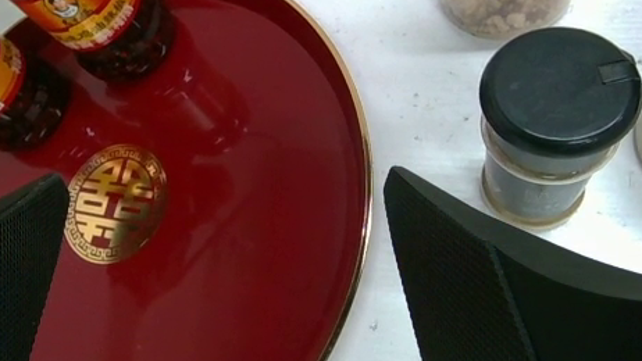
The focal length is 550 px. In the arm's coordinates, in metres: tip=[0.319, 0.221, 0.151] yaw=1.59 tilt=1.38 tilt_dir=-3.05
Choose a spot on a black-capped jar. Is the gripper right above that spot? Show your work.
Black-capped jar: at (557, 121)
Going straight down, the gripper lands at: (336, 271)
Gap right in the picture ≈ 0.088 m
Gap up in the picture ≈ 0.014 m
Picture right, in the arm's axes = (cos(yaw), sin(yaw)) = (cos(1.59), sin(1.59)) = (-0.019, 1.000)
Picture up, in the arm's axes = (-sin(yaw), cos(yaw)) = (-1.000, -0.019)
Move = gap right × picture right + gap up × picture up = 0.088 × (-0.019, 1.000) + 0.014 × (-1.000, -0.019) = (-0.016, 0.088) m
Target = tip + move = (0.319, 0.221) + (-0.016, 0.088) = (0.303, 0.309) m
Distance to move = √((-0.016)² + 0.088²) = 0.089 m
Lined up (within 0.02 m)? 0.089 ≥ 0.02, so no
